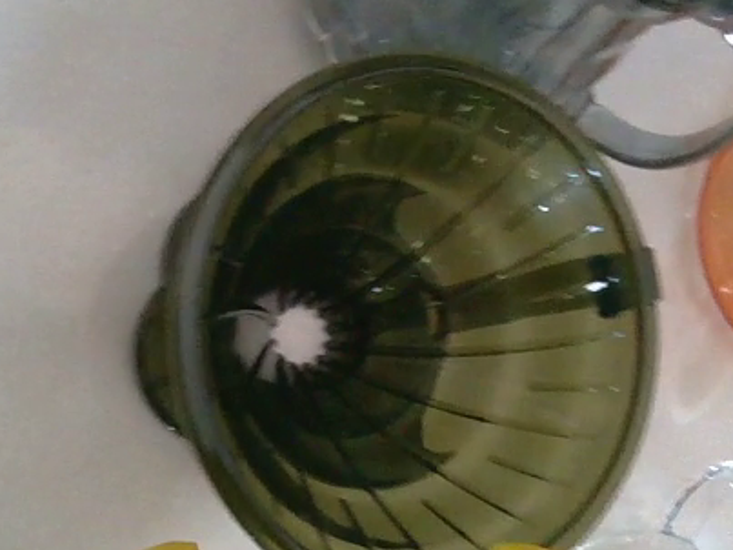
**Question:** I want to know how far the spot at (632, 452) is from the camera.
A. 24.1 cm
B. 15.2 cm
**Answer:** B

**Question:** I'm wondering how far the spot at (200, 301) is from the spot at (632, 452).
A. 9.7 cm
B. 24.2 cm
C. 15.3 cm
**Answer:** A

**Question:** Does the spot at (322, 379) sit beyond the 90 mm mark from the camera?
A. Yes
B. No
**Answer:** A

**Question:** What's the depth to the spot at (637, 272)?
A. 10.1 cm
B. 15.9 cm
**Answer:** B

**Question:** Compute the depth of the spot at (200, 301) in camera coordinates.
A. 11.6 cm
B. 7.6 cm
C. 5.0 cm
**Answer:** A

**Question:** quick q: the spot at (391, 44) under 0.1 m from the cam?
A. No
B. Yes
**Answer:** A

